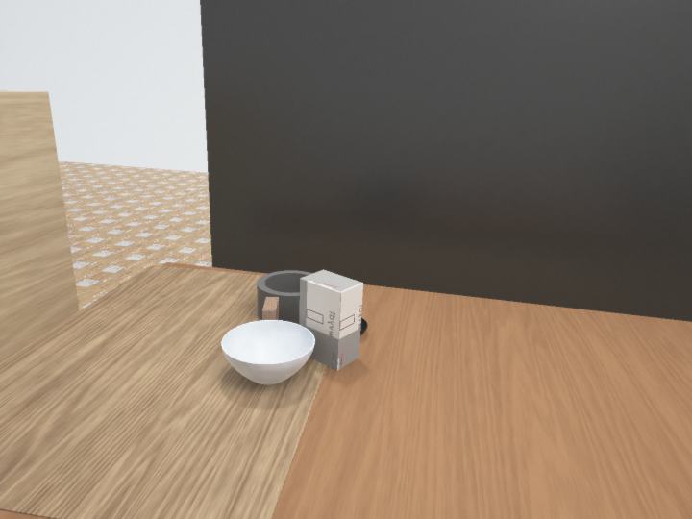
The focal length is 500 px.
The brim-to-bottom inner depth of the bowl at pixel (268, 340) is 4 cm.
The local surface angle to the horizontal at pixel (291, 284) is 90°.
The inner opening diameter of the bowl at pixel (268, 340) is 10 cm.
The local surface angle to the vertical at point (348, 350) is 0°.
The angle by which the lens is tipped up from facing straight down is 71°.
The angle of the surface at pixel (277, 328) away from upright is 20°.
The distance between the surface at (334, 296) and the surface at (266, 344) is 11 cm.
